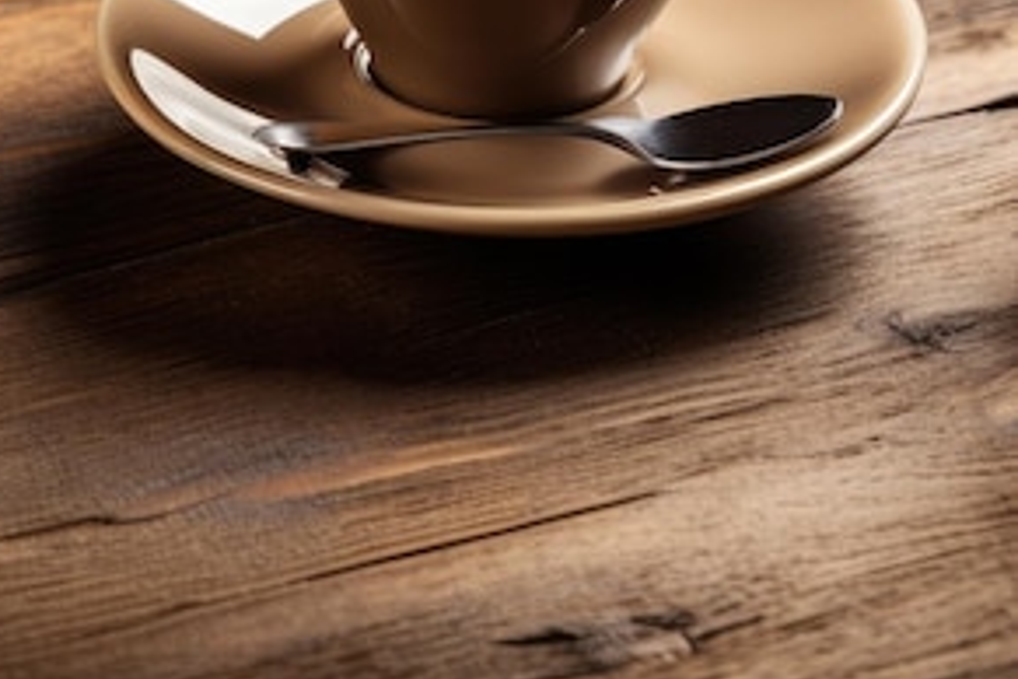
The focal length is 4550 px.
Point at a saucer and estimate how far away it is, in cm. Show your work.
Location: (295, 57)
Endpoints: (106, 64), (918, 85)
Span in pixels = sqrt((918 - 106)**2 + (85 - 64)**2) = 812 px
Real span ~ 14.8 cm
Depth = focal length * real span / span in pixels = 4550 * 14.8 / 812 = 82.9 cm
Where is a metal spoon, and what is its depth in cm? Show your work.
Location: (638, 138)
Endpoints: (260, 138), (841, 110)
Span in pixels = sqrt((841 - 260)**2 + (138 - 110)**2) = 582 px
Real span ~ 10.1 cm
Depth = focal length * real span / span in pixels = 4550 * 10.1 / 582 = 79.0 cm
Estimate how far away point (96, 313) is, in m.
0.788
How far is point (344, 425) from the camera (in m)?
0.752
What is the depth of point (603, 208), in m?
0.764
